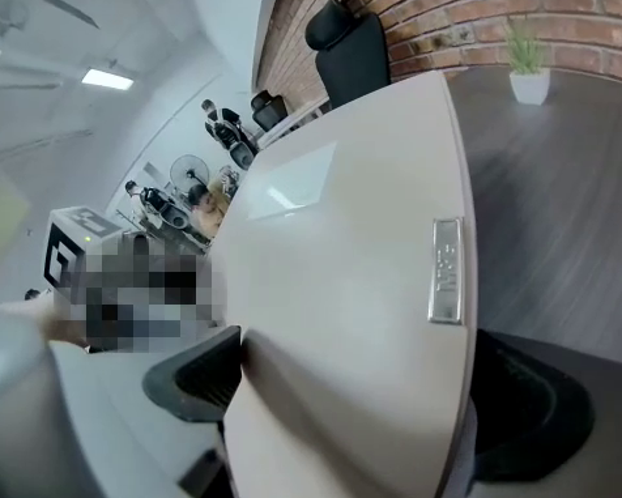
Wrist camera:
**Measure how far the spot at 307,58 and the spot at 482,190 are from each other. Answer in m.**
Roughly 1.501 metres.

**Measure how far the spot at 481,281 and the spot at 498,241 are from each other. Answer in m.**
Roughly 0.038 metres.

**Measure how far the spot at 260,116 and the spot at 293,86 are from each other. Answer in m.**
Roughly 0.771 metres.

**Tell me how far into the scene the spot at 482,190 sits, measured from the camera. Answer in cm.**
About 13.9 centimetres from the camera.

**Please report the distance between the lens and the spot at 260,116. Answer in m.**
The camera is 2.264 metres from the spot at 260,116.

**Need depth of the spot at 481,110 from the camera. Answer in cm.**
I'd estimate 19.2 centimetres.

